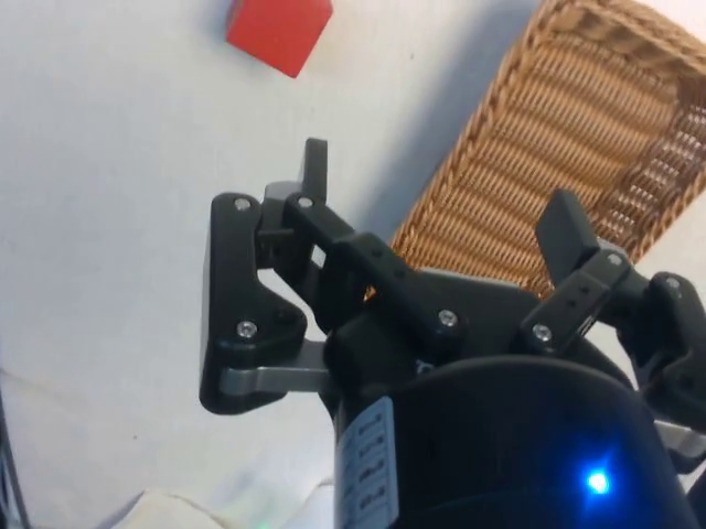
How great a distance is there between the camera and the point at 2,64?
1.475ft

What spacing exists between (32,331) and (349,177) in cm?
30.6

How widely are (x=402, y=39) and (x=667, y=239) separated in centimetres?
31.2

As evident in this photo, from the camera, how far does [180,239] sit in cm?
54.6

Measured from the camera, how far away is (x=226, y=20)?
446mm

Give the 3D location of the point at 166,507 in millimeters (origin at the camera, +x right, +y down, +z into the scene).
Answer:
(-207, 254, 740)

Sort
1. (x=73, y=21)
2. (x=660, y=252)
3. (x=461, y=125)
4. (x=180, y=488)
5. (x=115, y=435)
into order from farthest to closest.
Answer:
(x=180, y=488) > (x=115, y=435) > (x=660, y=252) > (x=461, y=125) > (x=73, y=21)

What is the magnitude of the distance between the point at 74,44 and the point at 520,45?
0.290 metres

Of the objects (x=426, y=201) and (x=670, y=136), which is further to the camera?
(x=670, y=136)

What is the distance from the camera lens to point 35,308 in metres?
0.570

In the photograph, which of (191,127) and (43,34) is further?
(191,127)

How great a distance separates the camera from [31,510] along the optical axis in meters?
0.726

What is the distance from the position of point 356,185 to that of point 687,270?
0.330 meters

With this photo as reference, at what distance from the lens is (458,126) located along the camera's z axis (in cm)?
51.5

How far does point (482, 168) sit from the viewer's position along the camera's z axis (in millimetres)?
524

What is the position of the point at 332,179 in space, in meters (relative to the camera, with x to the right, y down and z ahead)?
(-0.018, -0.077, 0.529)

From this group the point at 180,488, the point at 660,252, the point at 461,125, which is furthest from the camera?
the point at 180,488

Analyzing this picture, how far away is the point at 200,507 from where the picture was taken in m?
0.756

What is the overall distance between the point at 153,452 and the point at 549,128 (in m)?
0.495

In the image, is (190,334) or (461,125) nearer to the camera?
(461,125)

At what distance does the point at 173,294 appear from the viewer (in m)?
0.578

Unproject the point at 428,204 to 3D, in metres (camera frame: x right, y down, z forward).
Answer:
(0.053, -0.052, 0.482)

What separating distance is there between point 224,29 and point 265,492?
1.659 ft
